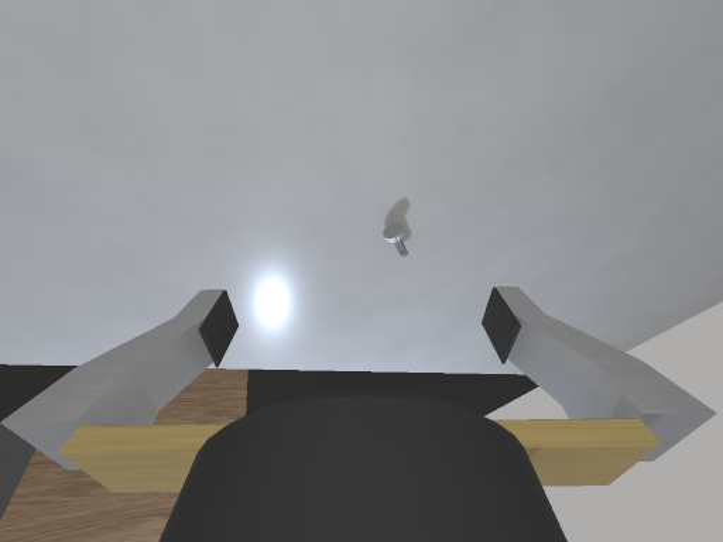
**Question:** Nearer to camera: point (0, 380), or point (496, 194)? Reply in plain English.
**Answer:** Of point (0, 380) and point (496, 194), the lower depth value goes to point (496, 194).

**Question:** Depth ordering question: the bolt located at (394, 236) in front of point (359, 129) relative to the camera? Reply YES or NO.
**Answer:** NO

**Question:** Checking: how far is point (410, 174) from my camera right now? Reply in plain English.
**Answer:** The scene depth at point (410, 174) is 16.8 cm.

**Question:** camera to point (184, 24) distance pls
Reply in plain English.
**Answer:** Looking through the camera, point (184, 24) is about 10.2 cm away.

